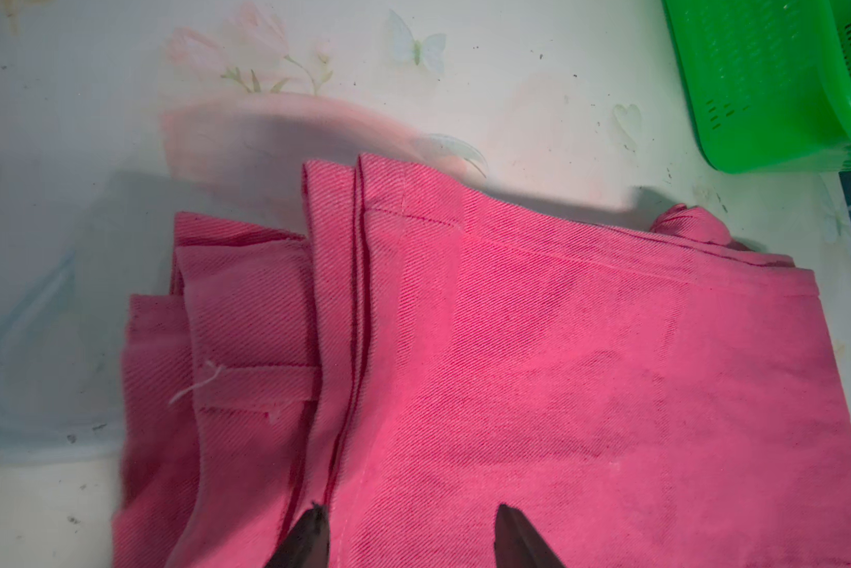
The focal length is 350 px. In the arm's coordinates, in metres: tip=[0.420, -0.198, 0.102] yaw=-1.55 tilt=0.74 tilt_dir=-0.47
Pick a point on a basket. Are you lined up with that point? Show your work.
Basket: pixel (762, 91)
Going straight down, the gripper lands at: (364, 469)
Gap right in the image ~ 0.316 m
Gap up in the image ~ 0.242 m
Image right, in the arm's axes = (cos(yaw), sin(yaw)) = (cos(-1.55), sin(-1.55)) = (0.021, -1.000)
Image up, in the arm's axes = (-sin(yaw), cos(yaw)) = (1.000, 0.021)
Move = gap right * image right + gap up * image up = 0.316 * (0.021, -1.000) + 0.242 * (1.000, 0.021) = (0.249, -0.311) m
Goal = tip + move = (0.420, -0.198) + (0.249, -0.311) = (0.669, -0.509) m
Distance to move = sqrt(0.249**2 + (-0.311)**2) = 0.398 m
Lined up (within 0.02 m)? 0.398 >= 0.02, so no
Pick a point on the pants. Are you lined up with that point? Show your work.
Pants: pixel (515, 359)
Going straight down, the gripper lands at: (364, 469)
Gap right in the image ~ 0.083 m
Gap up in the image ~ 0.041 m
Image right, in the arm's axes = (cos(yaw), sin(yaw)) = (cos(-1.55), sin(-1.55)) = (0.021, -1.000)
Image up, in the arm's axes = (-sin(yaw), cos(yaw)) = (1.000, 0.021)
Move = gap right * image right + gap up * image up = 0.083 * (0.021, -1.000) + 0.041 * (1.000, 0.021) = (0.043, -0.082) m
Goal = tip + move = (0.420, -0.198) + (0.043, -0.082) = (0.463, -0.280) m
Distance to move = sqrt(0.043**2 + (-0.082)**2) = 0.093 m
Lined up (within 0.02 m)? 0.093 >= 0.02, so no
